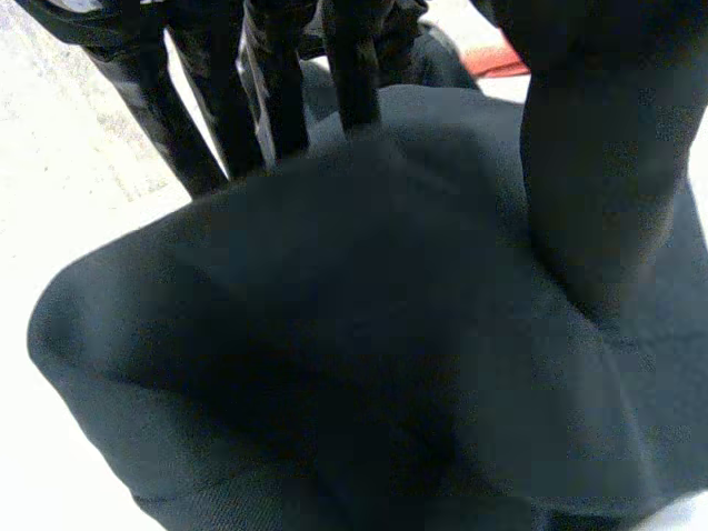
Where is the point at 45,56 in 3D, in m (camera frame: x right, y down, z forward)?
(-0.391, -0.265, 0.550)

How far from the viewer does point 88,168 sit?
0.609 m

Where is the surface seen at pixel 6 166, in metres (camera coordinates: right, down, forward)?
(-0.446, -0.128, 0.556)

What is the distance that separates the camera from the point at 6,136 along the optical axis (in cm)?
55.0

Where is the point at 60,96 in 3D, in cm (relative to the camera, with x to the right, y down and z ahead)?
(-38.5, -22.3, 56.9)

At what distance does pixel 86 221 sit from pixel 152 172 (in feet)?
0.384

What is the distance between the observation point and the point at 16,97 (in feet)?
1.790

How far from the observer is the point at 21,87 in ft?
1.790

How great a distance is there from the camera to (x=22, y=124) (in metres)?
0.556

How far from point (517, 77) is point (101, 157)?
574 millimetres

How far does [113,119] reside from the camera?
2.003ft

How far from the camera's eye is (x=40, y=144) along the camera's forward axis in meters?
0.572

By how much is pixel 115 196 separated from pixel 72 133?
0.315ft

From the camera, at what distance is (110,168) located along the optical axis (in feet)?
2.047

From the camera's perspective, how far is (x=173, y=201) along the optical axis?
62.4 cm
